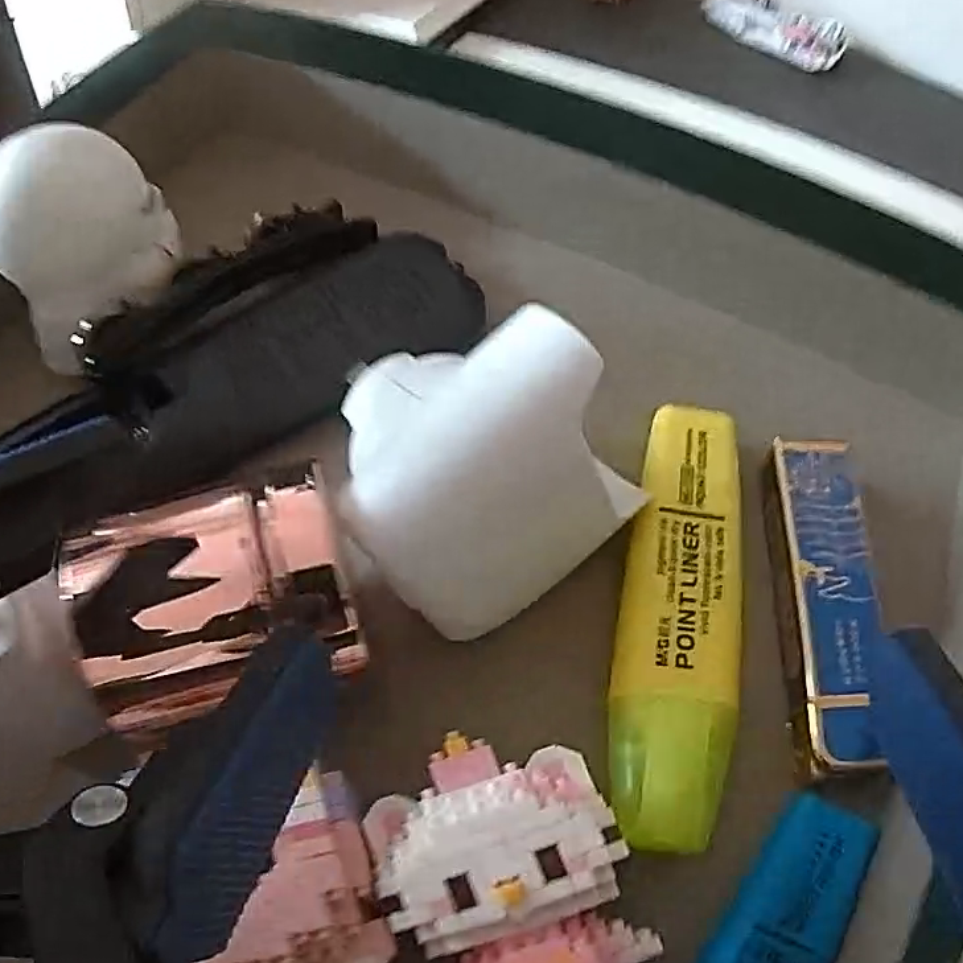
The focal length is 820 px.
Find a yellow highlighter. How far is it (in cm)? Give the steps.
Position in the image: (680, 605)
Edges: (617, 625), (739, 632)
Apparent span = sqrt((739 - 617)**2 + (632 - 625)**2) = 122 px
Actual span ~ 2.5 cm
Distance from the camera = focal length * actual span / apparent span = 820 * 2.5 / 122 = 16.8 cm
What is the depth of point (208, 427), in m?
0.176
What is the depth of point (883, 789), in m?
0.150
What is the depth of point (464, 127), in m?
0.219
